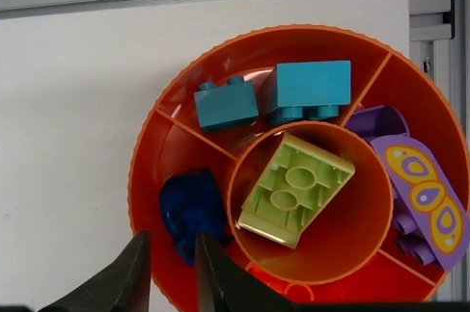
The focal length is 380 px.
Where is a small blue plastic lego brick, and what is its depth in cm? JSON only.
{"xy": [227, 106], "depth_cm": 19.8}
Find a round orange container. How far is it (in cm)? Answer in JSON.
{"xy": [347, 258], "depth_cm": 14.9}
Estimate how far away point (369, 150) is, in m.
0.139
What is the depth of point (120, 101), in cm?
26.3
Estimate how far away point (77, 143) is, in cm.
26.8
